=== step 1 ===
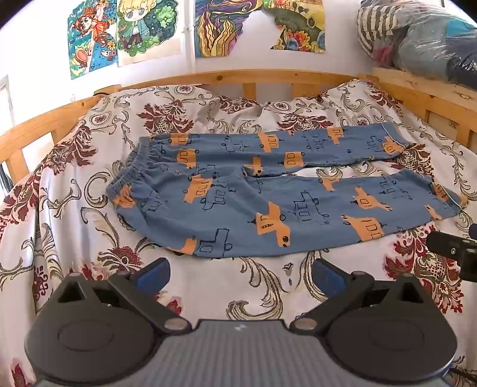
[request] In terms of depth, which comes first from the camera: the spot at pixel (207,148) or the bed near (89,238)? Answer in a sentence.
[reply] Looking at the spot at pixel (207,148) and the bed near (89,238), the camera sits closer to the bed near (89,238).
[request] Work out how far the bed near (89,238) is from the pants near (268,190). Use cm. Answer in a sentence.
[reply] The distance separating the bed near (89,238) and the pants near (268,190) is roughly 27.8 centimetres.
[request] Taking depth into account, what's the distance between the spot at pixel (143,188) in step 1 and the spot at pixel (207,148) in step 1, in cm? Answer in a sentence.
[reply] The segment joining the spot at pixel (143,188) in step 1 and the spot at pixel (207,148) in step 1 has a length of 20.6 centimetres.
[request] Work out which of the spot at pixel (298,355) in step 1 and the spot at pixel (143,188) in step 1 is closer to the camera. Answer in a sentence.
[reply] Of the spot at pixel (298,355) in step 1 and the spot at pixel (143,188) in step 1, nearest the camera position is the spot at pixel (298,355) in step 1.
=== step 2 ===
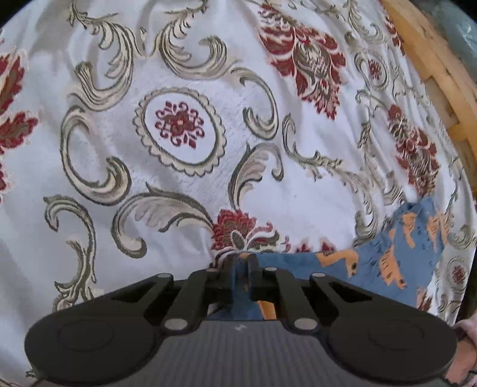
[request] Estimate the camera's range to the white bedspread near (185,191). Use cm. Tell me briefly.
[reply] The depth of the white bedspread near (185,191) is 15.4 centimetres.
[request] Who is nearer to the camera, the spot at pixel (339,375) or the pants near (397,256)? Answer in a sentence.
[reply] The nearer to the camera, of the spot at pixel (339,375) and the pants near (397,256), is the spot at pixel (339,375).
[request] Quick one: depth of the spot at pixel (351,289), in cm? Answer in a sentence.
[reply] The spot at pixel (351,289) lies at roughly 7.8 centimetres from the camera.
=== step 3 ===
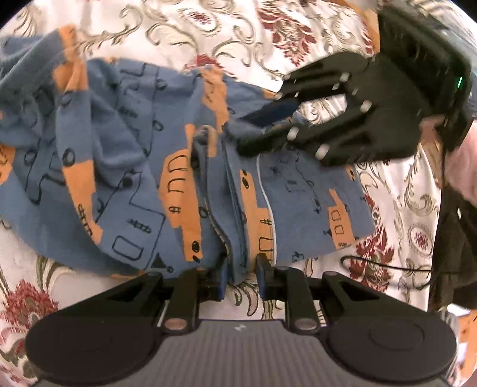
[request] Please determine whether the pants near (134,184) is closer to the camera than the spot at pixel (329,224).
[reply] Yes
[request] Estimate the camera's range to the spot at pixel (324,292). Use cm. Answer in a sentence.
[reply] Relative to the camera, the spot at pixel (324,292) sits at a depth of 8.8 centimetres.
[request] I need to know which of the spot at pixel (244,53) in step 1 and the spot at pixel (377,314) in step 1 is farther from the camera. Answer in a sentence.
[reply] In terms of distance to the camera, between the spot at pixel (244,53) in step 1 and the spot at pixel (377,314) in step 1 the larger belongs to the spot at pixel (244,53) in step 1.
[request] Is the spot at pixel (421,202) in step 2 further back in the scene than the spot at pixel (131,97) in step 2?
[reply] Yes
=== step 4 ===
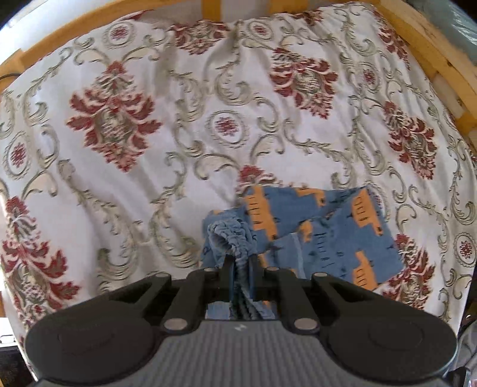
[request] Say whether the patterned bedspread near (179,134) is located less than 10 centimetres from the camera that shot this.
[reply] No
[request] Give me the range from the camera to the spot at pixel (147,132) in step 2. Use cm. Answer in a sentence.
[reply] Looking through the camera, the spot at pixel (147,132) in step 2 is about 14.4 centimetres away.
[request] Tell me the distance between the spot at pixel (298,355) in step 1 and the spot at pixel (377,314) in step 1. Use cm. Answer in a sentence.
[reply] The Euclidean distance from the spot at pixel (298,355) in step 1 to the spot at pixel (377,314) in step 1 measures 3.2 centimetres.
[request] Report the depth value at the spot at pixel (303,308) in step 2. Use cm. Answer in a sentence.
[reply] The spot at pixel (303,308) in step 2 sits 6.8 centimetres from the camera.
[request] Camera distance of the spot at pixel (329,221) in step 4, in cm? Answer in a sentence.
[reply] The spot at pixel (329,221) in step 4 sits 32.5 centimetres from the camera.
